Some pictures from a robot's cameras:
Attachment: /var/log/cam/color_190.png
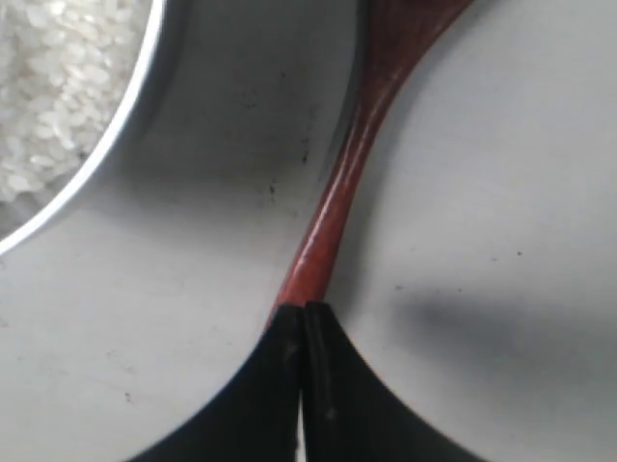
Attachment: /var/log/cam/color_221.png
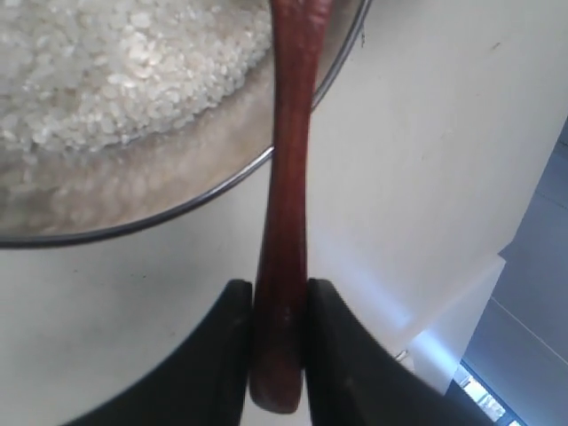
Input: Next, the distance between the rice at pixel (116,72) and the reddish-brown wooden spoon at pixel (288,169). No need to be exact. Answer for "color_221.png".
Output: 56 mm.
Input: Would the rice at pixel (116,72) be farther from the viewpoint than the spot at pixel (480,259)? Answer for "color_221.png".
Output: Nope.
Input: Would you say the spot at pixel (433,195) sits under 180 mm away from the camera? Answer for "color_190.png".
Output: Yep.
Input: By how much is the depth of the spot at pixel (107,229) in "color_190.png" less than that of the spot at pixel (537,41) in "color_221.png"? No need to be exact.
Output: 184 mm.
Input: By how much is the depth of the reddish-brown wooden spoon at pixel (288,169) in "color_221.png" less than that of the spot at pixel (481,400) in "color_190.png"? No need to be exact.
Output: 62 mm.
